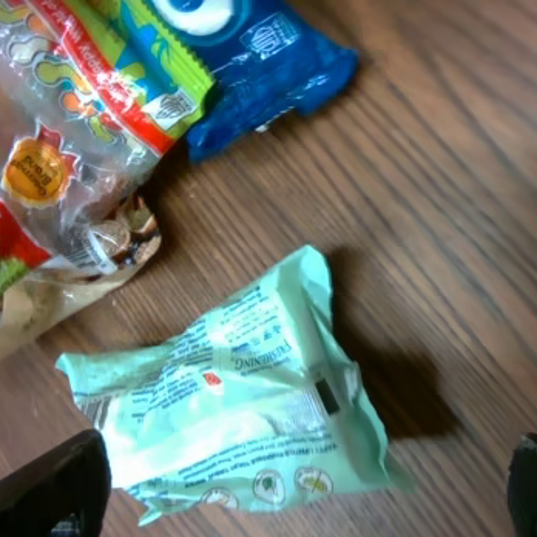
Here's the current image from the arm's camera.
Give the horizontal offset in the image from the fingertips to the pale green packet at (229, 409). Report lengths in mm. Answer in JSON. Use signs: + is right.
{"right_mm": -24}
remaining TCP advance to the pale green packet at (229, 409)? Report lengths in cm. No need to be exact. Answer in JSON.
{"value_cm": 5}
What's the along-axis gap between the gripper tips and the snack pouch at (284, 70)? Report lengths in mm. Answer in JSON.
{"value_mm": 96}
